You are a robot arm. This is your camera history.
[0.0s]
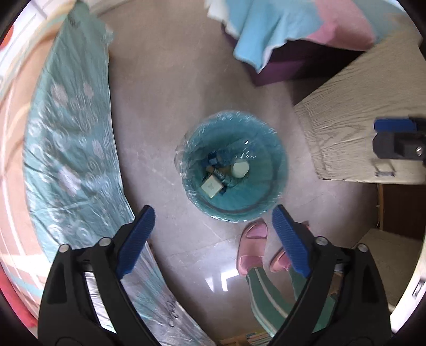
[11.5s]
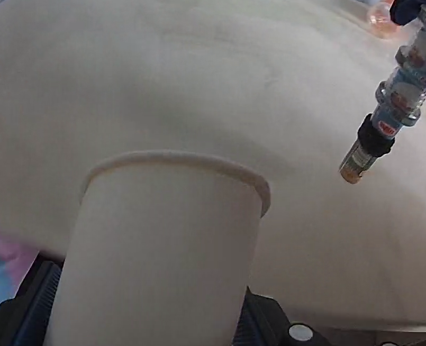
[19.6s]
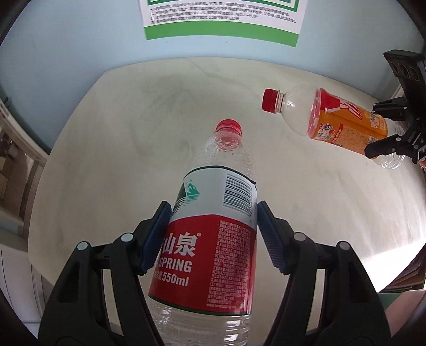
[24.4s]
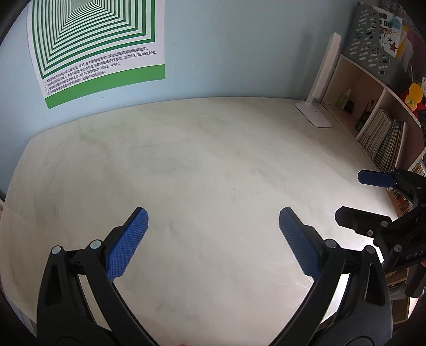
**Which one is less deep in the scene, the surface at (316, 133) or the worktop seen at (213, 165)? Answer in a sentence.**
It's the worktop seen at (213, 165).

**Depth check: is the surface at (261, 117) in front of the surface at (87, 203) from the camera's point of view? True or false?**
False

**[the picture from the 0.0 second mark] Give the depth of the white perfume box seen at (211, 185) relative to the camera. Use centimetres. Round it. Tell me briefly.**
About 46 centimetres from the camera.

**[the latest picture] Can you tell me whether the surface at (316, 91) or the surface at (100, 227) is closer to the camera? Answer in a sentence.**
The surface at (100, 227) sits closer.

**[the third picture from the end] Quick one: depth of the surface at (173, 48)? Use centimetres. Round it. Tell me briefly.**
35 centimetres, roughly.

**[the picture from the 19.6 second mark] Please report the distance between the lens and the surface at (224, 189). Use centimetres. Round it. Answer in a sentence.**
It's 10 centimetres away.

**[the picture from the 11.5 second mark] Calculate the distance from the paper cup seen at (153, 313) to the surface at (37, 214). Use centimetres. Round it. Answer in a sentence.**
It's about 17 centimetres.

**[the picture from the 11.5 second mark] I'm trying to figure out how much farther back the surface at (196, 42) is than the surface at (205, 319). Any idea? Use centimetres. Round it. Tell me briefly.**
About 29 centimetres.

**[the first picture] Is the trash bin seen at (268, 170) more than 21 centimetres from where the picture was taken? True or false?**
True

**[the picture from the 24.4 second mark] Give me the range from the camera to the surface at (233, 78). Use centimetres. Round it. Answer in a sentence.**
I'd estimate 51 centimetres.

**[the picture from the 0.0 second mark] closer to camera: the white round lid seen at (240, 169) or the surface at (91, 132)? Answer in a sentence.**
The surface at (91, 132) sits closer.

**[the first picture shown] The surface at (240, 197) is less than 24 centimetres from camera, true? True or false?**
False

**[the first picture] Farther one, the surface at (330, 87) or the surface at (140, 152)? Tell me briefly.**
the surface at (140, 152)

